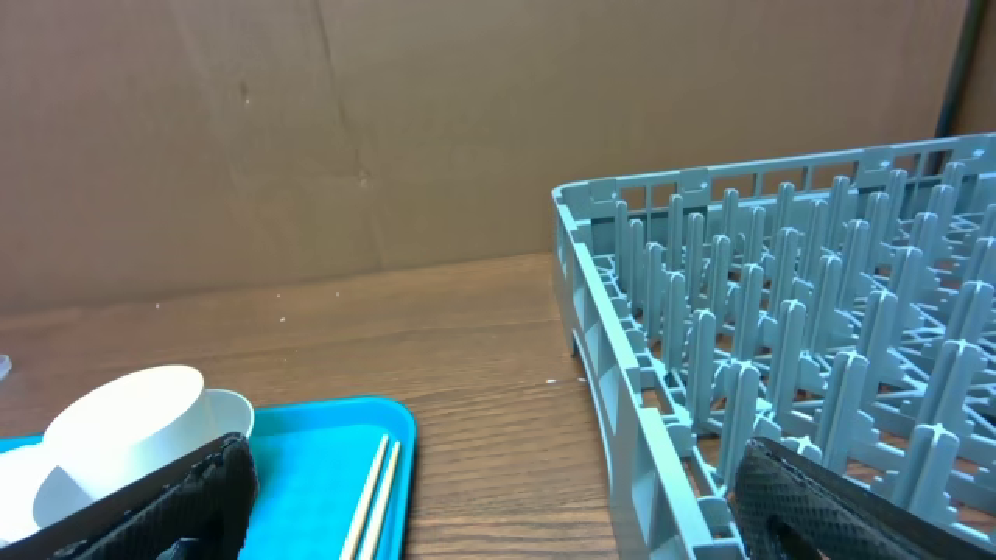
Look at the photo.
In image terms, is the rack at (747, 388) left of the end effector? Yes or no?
No
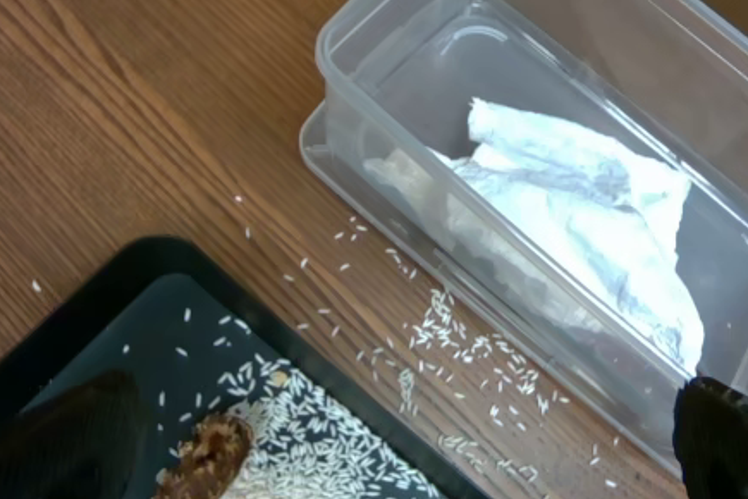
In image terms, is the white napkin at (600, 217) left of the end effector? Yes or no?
No
